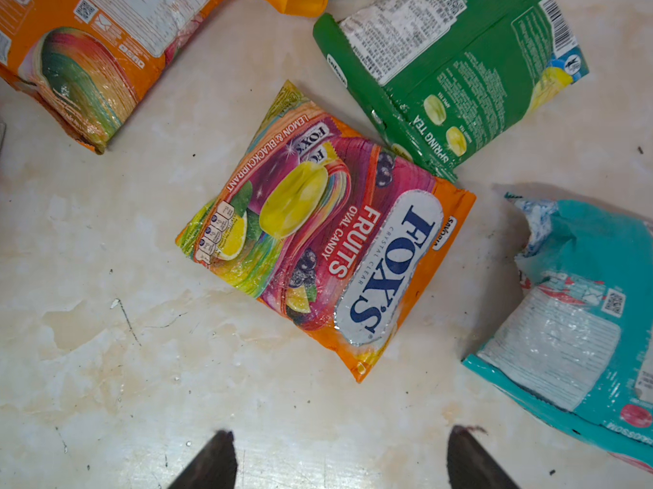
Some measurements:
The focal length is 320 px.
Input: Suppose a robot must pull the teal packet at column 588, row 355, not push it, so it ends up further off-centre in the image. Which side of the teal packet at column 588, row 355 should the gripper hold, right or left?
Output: right
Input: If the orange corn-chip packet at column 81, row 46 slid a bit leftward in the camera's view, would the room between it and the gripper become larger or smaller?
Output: larger
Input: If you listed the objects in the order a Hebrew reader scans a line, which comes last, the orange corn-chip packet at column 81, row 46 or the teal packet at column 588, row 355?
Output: the orange corn-chip packet
